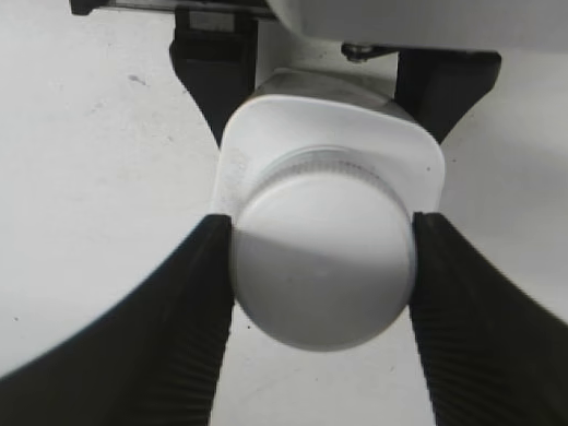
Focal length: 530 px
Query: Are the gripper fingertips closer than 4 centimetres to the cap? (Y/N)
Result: Y
